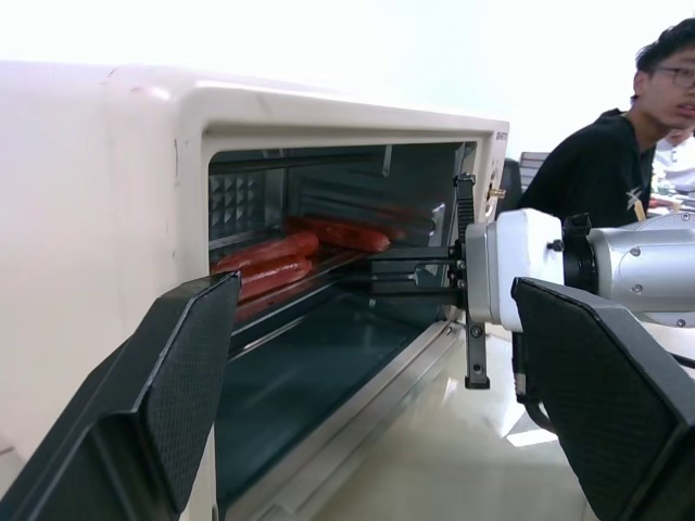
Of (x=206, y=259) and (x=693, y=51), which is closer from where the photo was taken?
(x=206, y=259)

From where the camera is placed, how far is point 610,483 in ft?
0.222

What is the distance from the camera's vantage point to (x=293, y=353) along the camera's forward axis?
33.8 centimetres

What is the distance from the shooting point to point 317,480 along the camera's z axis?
0.718 ft

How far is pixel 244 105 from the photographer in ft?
0.363

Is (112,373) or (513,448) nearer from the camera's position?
(112,373)

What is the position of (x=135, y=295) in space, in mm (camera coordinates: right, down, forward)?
(-58, 9, 116)

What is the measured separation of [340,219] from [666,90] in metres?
0.969

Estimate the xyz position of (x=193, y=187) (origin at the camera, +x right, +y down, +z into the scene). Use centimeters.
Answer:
(-3.9, -1.9, 10.9)

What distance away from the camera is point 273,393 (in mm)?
286

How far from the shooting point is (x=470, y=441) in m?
0.282

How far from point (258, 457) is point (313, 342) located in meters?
0.132

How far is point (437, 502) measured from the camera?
238 mm

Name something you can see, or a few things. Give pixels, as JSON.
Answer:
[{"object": "sausage tray", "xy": [318, 258]}]

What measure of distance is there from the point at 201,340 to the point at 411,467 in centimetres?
21.9

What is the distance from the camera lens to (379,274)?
28.2 centimetres

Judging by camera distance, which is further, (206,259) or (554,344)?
(206,259)

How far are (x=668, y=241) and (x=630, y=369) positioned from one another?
6.91 inches
